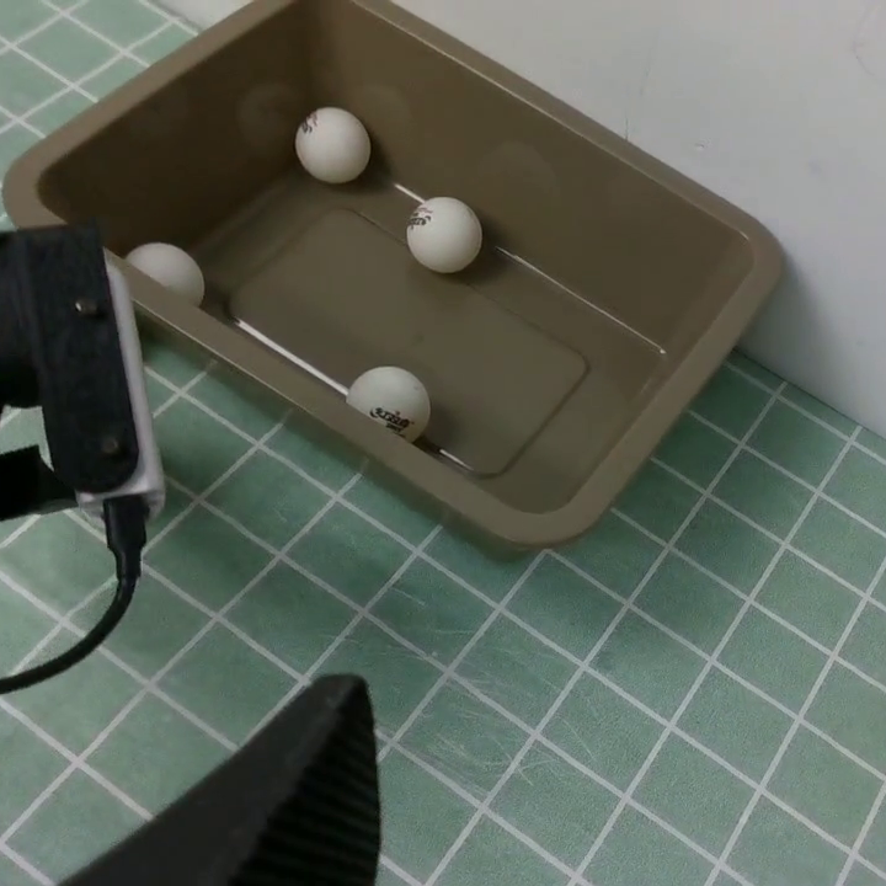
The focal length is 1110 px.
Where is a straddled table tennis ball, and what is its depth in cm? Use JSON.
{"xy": [442, 225], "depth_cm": 59.6}
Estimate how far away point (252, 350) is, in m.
0.46
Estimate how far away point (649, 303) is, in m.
0.61
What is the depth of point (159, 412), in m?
0.54
